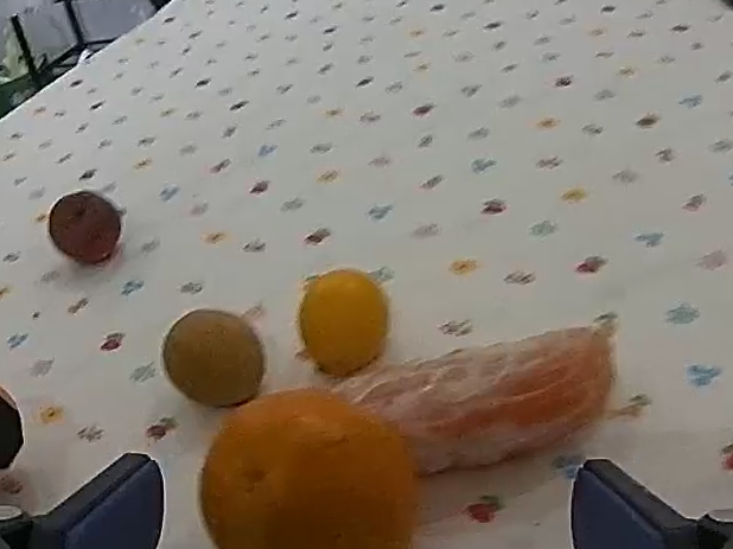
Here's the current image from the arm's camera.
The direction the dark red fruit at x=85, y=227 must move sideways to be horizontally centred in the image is right.
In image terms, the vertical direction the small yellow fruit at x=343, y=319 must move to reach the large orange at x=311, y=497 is down.
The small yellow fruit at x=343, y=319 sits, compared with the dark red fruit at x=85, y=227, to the right in the photo.
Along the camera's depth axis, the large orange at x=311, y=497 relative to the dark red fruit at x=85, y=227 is closer.
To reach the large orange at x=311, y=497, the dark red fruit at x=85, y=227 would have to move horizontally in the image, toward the right.
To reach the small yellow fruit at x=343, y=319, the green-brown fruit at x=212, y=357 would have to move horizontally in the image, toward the right.
